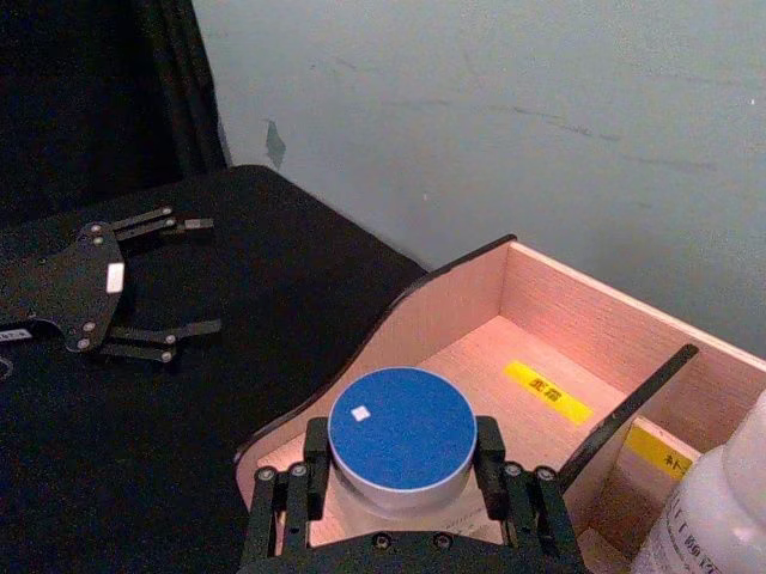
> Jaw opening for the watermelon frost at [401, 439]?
4.6 centimeters, roughly.
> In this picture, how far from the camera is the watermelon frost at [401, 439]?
That's 14.5 centimeters.
